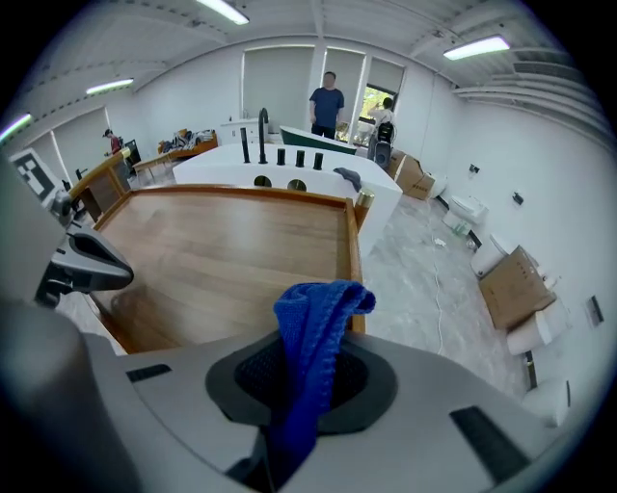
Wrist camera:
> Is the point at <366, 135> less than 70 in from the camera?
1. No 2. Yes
1. No
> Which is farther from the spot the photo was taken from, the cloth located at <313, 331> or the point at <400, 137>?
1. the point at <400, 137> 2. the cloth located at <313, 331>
1. the point at <400, 137>
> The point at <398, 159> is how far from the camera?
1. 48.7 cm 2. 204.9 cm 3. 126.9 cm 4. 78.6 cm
2. 204.9 cm
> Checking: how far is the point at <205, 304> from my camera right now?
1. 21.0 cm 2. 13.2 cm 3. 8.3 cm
2. 13.2 cm
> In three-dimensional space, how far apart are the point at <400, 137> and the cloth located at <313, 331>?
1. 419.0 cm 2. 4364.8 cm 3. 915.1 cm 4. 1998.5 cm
1. 419.0 cm
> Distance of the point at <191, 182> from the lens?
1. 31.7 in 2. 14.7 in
1. 31.7 in
